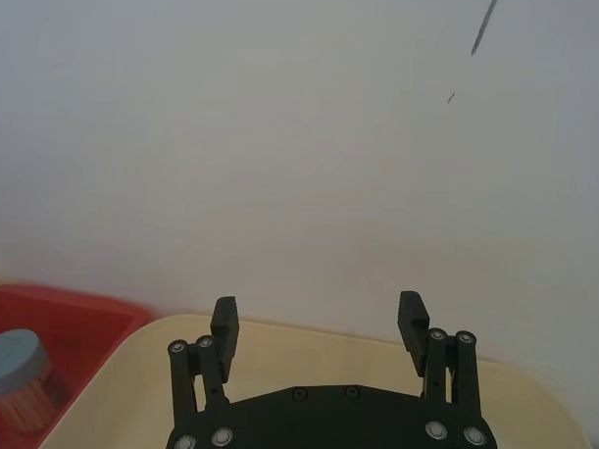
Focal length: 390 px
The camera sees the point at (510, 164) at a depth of 19.3 centimetres.
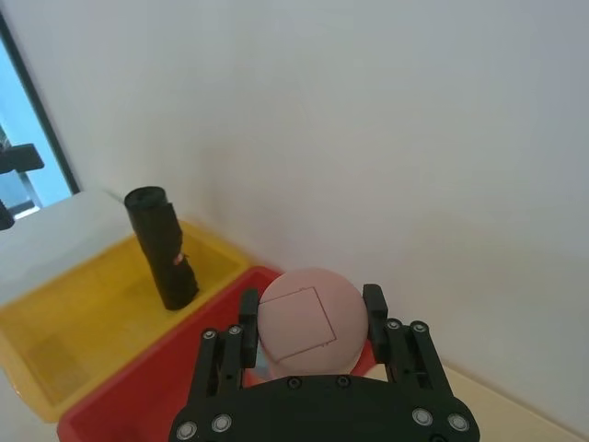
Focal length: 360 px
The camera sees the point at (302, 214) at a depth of 32.1 centimetres.
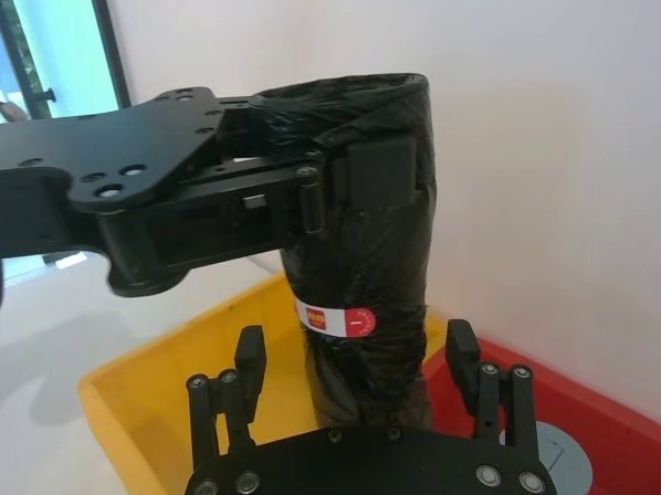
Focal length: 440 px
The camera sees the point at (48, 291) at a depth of 54.8 centimetres.
